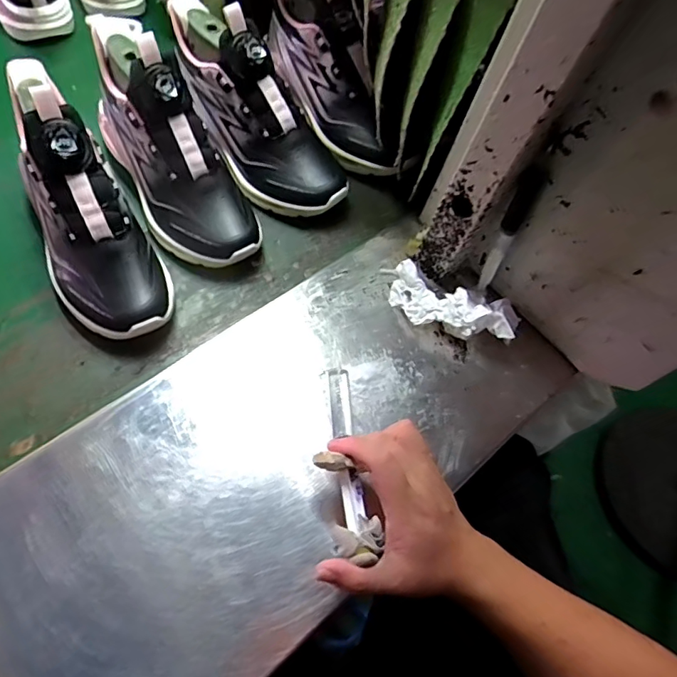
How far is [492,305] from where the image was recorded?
488mm

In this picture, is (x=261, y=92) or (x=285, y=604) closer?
(x=285, y=604)

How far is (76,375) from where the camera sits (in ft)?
1.45

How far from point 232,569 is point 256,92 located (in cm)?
42.5

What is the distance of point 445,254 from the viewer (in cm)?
48.0

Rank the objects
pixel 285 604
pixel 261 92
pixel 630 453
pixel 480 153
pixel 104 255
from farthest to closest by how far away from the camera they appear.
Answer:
1. pixel 630 453
2. pixel 261 92
3. pixel 104 255
4. pixel 480 153
5. pixel 285 604

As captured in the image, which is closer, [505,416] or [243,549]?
[243,549]

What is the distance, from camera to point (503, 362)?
483 millimetres

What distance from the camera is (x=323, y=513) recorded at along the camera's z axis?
39.2cm

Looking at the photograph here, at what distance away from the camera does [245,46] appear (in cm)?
47.7

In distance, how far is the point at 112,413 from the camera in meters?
0.40

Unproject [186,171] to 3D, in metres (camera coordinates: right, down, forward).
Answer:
(-0.141, -0.155, 0.474)

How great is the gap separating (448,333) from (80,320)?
1.114ft

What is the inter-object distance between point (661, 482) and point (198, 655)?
1141mm

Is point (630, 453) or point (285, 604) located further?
point (630, 453)

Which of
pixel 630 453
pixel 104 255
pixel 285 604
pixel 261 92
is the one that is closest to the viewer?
pixel 285 604

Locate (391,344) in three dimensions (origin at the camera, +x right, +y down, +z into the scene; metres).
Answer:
(0.048, 0.006, 0.473)

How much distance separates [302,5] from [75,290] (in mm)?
384

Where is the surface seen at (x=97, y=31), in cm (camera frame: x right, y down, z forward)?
(-22.6, -28.6, 47.8)

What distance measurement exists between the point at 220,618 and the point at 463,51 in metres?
0.46

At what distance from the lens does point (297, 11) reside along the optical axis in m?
0.56

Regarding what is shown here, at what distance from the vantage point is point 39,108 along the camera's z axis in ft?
1.30

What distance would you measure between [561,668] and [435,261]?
341 millimetres
